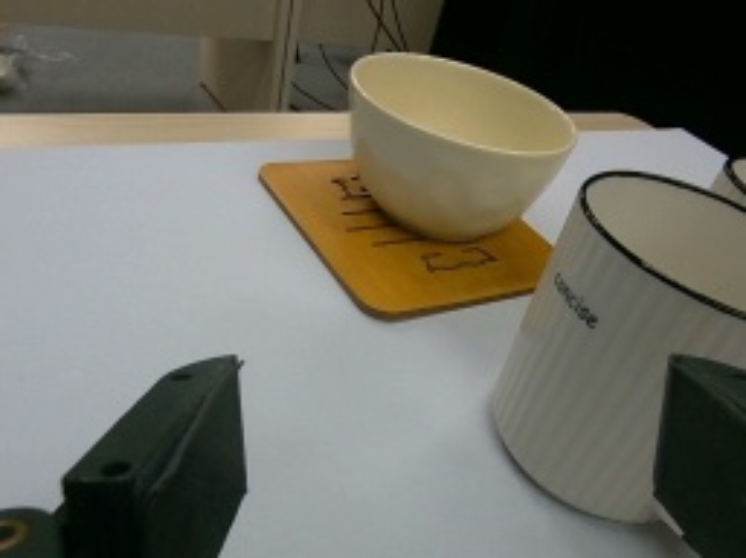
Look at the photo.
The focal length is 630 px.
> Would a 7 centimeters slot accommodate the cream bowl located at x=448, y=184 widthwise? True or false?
false
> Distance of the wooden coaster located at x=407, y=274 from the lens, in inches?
~12 inches
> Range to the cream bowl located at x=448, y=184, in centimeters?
~29 centimeters
